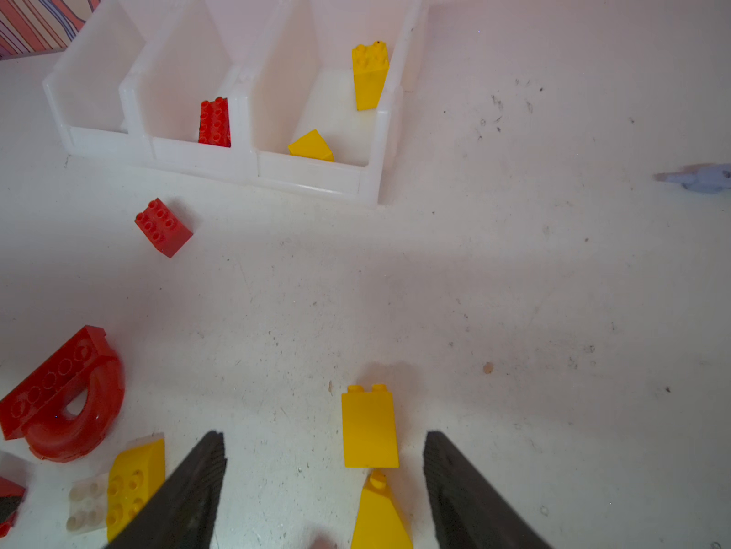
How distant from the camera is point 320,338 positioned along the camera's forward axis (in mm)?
243

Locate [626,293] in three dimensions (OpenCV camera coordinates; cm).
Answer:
(17.6, 1.2, 24.0)

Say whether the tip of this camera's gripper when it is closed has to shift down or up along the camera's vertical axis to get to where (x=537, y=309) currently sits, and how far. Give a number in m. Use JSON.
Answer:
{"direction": "up", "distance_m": 0.027}

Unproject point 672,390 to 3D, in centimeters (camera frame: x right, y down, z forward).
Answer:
(18.4, 6.6, 21.8)

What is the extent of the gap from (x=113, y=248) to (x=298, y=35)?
0.274 m

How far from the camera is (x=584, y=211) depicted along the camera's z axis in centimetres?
26.3

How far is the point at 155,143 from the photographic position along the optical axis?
27.5 centimetres

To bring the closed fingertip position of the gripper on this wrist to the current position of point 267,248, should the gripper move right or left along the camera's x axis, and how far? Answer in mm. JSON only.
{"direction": "left", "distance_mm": 79}

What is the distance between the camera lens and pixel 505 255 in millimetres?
255

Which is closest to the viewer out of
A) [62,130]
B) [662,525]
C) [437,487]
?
[437,487]

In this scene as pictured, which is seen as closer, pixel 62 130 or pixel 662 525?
pixel 662 525

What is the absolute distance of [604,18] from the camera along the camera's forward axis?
331 millimetres

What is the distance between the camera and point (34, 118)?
38.5 cm

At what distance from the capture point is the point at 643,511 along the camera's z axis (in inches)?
7.78

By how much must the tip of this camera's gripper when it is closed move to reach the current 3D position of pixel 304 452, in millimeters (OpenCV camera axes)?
(-31, 68, 122)

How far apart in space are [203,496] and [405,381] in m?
0.170

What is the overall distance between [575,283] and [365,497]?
0.198 m

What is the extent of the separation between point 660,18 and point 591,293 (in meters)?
0.267

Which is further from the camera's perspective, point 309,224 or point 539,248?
point 309,224

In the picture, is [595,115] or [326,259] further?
[595,115]

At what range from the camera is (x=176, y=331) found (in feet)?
0.835

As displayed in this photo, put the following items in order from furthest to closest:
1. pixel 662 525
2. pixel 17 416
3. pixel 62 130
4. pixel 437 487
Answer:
pixel 62 130 → pixel 17 416 → pixel 662 525 → pixel 437 487

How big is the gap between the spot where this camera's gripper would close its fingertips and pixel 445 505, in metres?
0.036

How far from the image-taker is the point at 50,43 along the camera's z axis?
0.461 metres

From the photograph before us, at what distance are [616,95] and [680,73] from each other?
50 millimetres

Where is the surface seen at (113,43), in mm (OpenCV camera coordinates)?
(-307, -263, 332)

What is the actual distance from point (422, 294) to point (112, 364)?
0.889 ft
